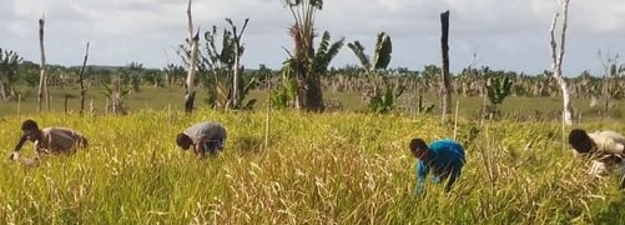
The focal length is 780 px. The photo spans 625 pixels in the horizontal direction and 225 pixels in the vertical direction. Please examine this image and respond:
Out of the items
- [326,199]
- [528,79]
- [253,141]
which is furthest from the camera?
[528,79]

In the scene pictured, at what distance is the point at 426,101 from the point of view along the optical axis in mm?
47247

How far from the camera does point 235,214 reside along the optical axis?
14.1 ft

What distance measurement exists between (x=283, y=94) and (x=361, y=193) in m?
16.4

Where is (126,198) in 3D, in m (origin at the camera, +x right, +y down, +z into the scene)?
(-1.24, 0.57, 5.12)

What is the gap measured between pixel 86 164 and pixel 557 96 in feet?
176

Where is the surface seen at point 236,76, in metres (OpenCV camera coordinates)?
(-2.07, -0.96, 21.11)

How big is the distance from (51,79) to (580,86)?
39.9m

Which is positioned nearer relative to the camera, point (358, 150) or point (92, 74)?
point (358, 150)

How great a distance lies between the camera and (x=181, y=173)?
19.9 feet

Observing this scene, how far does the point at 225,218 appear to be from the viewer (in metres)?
4.17

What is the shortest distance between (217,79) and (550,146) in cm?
1558

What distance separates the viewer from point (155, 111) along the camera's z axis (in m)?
16.6

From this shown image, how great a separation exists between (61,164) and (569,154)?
14.8 feet

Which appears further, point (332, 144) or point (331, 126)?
point (331, 126)

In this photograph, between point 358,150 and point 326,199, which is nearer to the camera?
point 326,199

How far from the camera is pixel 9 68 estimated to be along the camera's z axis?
32258 millimetres

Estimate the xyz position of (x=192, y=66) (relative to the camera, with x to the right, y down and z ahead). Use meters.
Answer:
(-3.19, -1.21, 20.59)

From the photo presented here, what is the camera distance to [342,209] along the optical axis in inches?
190

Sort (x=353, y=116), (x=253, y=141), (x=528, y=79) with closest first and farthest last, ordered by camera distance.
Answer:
(x=253, y=141), (x=353, y=116), (x=528, y=79)

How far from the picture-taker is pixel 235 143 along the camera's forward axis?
33.1 ft

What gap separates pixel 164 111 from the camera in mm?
16340

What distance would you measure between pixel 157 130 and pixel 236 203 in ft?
24.6
